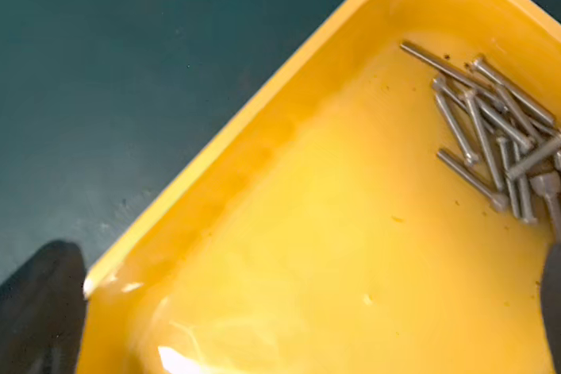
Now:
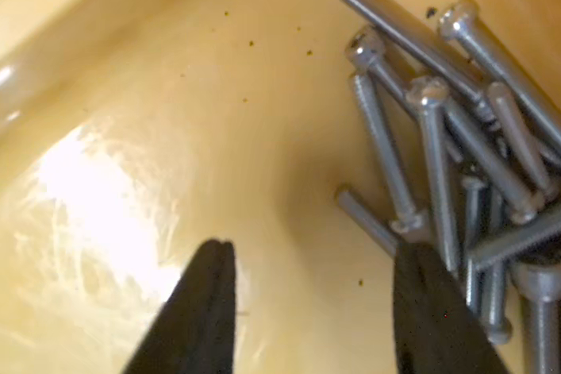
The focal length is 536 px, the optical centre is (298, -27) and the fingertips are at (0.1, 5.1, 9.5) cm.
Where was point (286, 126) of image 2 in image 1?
[407, 124]
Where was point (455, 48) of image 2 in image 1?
[480, 77]
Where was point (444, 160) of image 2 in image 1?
[483, 125]
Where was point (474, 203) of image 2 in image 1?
[503, 150]
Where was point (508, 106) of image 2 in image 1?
[508, 98]
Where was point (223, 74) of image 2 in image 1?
[376, 103]
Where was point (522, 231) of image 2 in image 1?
[529, 156]
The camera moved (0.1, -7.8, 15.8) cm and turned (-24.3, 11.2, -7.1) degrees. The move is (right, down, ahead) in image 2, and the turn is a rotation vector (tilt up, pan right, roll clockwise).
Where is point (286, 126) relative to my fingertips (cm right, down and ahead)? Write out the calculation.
In image 1: (407, 124)
Lens distortion: small
Without the rotation = (407, 124) rotated by (24.3, -11.2, 7.1) degrees = (293, -103)
Disparity in y = -103 - 126 = -229 px
Pixels from centre = -103 - (-27) = -76 px
Depth = (focal length * move down - pixels from centre * move ahead) / disparity = (536 * (-7.8) - (-76) * 15.8) / (-229) = (-4180.8 - (-1200.8)) / (-229) = -2980 / (-229) = 13.0 cm
Right of the camera ≈ -0.3 cm
Down from the camera ≈ 3.5 cm
From the fingertips = (right, down, depth) - fingertips = (-0.3, 3.5, 13.0) - (0.1, 5.1, 9.5) = (-0.4, -1.6, 3.5) cm
Would closing now pinch that exact spot? no
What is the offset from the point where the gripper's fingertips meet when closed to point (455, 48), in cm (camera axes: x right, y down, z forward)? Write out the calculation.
In image 1: (480, 77)
Lens distortion: small
Without the rotation = (480, 77) rotated by (24.3, -11.2, 7.1) degrees = (369, -139)
Disparity in y = -139 - 48 = -187 px
Pixels from centre = -139 - (-27) = -112 px
Depth = (focal length * move down - pixels from centre * move ahead) / disparity = (536 * (-7.8) - (-112) * 15.8) / (-187) = (-4180.8 - (-1769.6)) / (-187) = -2411.2 / (-187) = 12.9 cm
Right of the camera = (x - centre x) * depth / focal length = (455 - 298) * 12.9 / 536 = 3.8 cm
Down from the camera = (y - centre y) * depth / focal length = (48 - (-27)) * 12.9 / 536 = 1.8 cm
From the fingertips = (right, down, depth) - fingertips = (3.8, 1.8, 12.9) - (0.1, 5.1, 9.5) = (3.7, -3.3, 3.4) cm
Would closing now pinch that exact spot? no
